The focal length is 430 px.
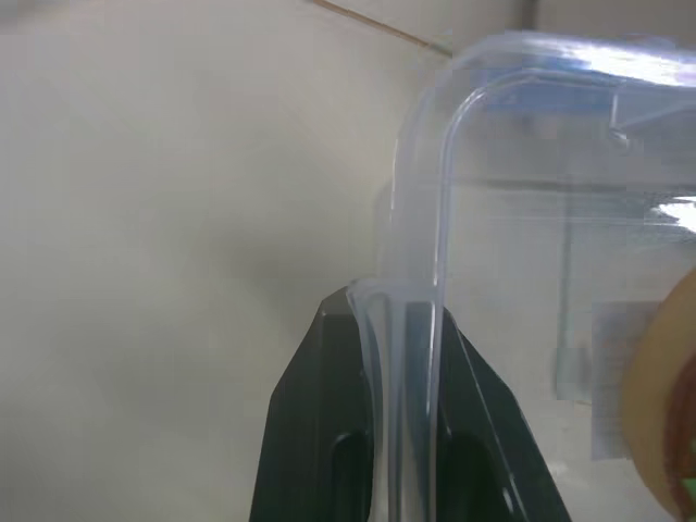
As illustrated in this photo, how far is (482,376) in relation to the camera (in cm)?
7.0

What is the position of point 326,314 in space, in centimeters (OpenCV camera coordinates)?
(-0.4, 0.9, 7.7)

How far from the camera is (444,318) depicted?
82 mm

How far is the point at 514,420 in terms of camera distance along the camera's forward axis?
0.212 feet

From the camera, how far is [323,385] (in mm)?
65

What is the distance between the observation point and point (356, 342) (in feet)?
0.230

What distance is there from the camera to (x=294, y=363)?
71 millimetres

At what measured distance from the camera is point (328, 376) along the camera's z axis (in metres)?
0.066

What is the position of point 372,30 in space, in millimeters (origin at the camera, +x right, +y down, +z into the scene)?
(11, -107, 197)

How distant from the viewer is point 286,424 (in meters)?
0.062

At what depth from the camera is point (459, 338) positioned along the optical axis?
0.076 metres
